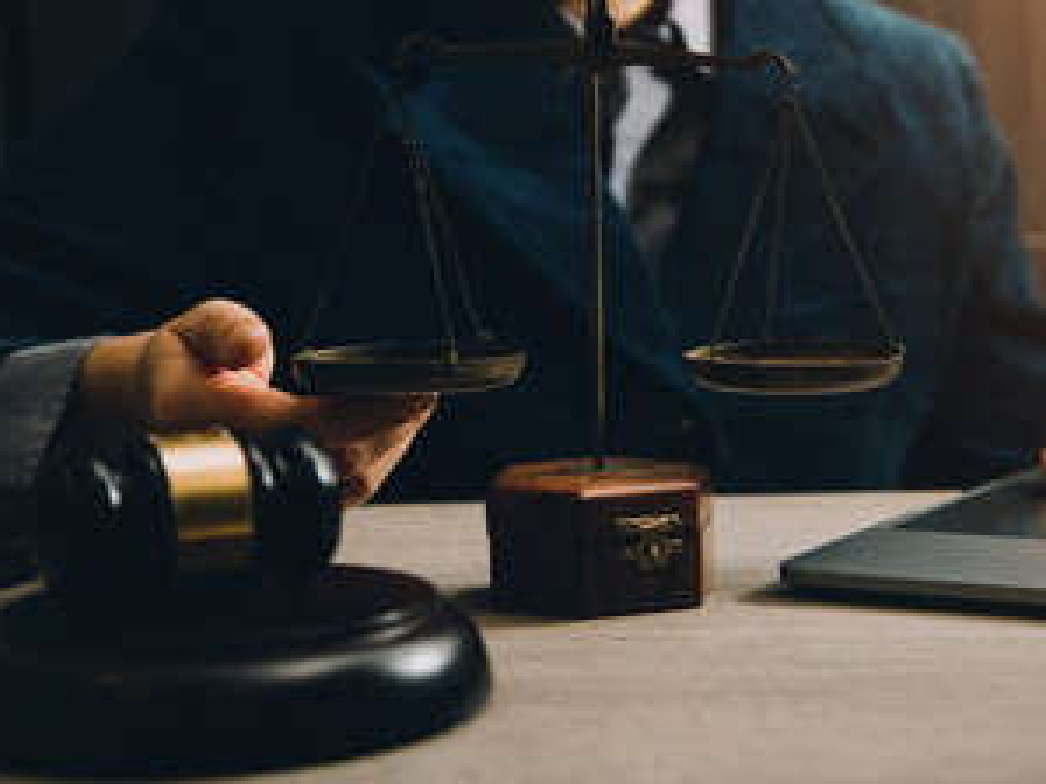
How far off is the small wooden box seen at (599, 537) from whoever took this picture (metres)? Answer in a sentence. The distance from the camera to the small wooden box seen at (599, 537) is 0.9 metres.
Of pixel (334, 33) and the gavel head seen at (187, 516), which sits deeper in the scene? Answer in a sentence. Of pixel (334, 33) and the gavel head seen at (187, 516), the camera is farther from pixel (334, 33).
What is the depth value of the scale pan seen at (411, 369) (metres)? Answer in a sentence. From the viewpoint of this photo, the scale pan seen at (411, 369) is 0.8 metres away.
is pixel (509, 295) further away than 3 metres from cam No
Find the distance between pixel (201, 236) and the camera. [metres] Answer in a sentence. Along the camera's viewing axis, pixel (201, 236) is 1.4 metres out.
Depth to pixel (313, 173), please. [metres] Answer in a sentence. From the lens, pixel (313, 173) is about 1.4 metres away.
